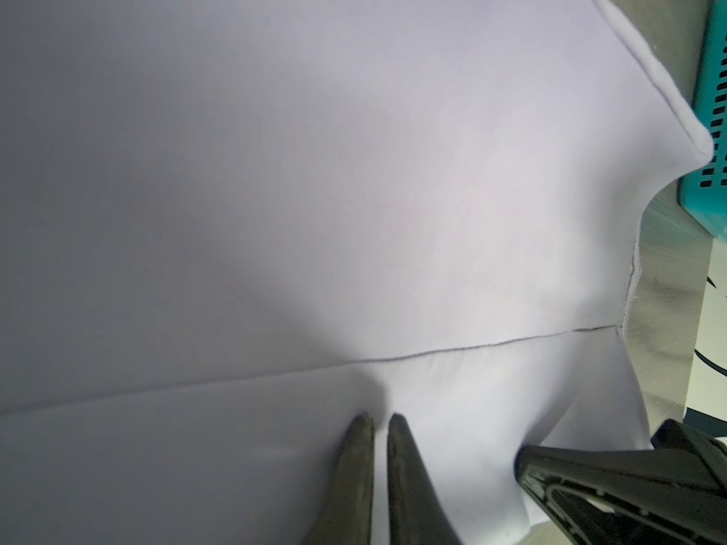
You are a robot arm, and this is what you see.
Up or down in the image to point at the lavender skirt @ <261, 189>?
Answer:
up
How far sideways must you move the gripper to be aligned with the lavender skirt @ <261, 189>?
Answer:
left by 0.026 metres
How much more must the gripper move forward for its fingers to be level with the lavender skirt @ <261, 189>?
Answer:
0.008 metres
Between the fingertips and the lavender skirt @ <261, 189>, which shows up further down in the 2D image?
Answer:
the fingertips
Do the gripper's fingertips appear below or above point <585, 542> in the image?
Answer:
above
